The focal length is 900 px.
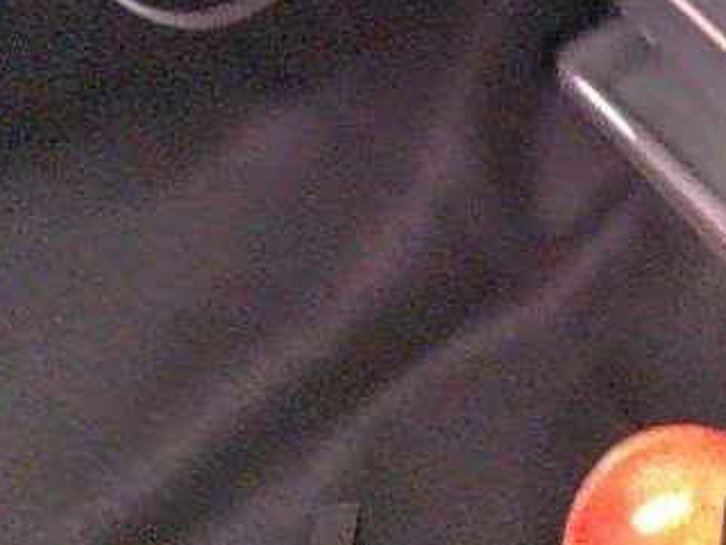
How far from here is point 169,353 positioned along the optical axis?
28.8cm

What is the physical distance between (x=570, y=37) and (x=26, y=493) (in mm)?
235

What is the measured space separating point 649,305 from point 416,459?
0.285ft

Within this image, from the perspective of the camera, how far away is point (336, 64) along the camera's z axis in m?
0.331

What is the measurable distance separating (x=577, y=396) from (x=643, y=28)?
11.9cm

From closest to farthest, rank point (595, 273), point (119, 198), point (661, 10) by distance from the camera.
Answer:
point (661, 10), point (595, 273), point (119, 198)

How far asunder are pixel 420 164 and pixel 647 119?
8.0 cm

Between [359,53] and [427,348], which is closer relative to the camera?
[427,348]

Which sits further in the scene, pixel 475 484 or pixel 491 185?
pixel 491 185

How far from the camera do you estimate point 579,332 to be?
27.5 centimetres

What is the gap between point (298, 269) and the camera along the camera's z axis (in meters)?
0.296

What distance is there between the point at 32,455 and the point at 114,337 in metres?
0.040

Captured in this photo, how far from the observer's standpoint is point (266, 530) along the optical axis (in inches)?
10.27

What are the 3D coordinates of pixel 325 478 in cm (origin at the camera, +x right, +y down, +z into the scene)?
(-1.0, 5.8, 26.5)

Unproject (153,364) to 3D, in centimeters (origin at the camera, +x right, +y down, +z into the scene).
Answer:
(-6.3, 2.8, 28.7)

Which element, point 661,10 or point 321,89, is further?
point 321,89

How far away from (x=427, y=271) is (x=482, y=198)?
3.2 cm

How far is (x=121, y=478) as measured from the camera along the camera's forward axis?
27.2cm

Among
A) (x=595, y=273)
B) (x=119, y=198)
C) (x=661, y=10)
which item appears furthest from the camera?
(x=119, y=198)

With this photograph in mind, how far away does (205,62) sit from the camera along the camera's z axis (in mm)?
337

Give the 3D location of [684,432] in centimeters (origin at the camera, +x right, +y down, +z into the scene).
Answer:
(8.3, 4.2, 22.6)

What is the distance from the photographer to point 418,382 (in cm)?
27.5

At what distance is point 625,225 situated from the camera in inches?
11.34
